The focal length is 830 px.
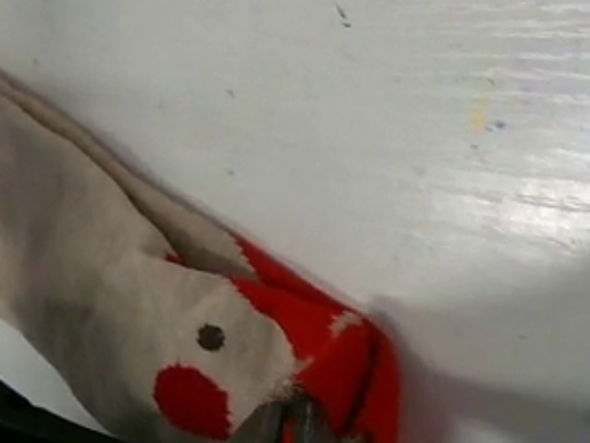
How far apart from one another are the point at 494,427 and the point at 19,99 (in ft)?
0.523

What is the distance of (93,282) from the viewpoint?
0.703 ft

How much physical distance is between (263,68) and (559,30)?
0.208 feet

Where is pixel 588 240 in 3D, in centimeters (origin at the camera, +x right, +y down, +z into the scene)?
(4.5, 0.3, 12.4)

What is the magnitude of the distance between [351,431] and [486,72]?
71mm

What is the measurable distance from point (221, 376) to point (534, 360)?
0.072 m

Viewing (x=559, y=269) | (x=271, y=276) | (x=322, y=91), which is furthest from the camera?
(x=271, y=276)

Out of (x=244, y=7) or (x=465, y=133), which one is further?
(x=244, y=7)

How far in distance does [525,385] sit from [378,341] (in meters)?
0.031

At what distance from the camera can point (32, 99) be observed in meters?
0.232

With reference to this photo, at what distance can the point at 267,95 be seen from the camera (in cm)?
16.8

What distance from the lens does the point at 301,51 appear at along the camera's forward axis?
15.8 cm

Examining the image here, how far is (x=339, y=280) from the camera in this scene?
0.544 feet

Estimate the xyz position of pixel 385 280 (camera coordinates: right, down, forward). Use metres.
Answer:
(0.017, 0.011, 0.157)

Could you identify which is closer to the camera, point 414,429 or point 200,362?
point 414,429

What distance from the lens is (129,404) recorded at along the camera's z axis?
21.2 cm

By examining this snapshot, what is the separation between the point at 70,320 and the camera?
0.226 meters

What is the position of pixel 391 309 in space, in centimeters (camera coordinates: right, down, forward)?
(1.9, 1.7, 15.8)

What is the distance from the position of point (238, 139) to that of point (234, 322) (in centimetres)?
3.8

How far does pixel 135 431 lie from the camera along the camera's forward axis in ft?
0.702

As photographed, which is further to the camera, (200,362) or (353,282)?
(200,362)

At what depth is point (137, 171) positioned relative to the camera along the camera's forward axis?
0.207 meters

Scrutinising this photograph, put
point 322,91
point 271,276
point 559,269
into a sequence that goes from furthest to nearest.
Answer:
1. point 271,276
2. point 322,91
3. point 559,269
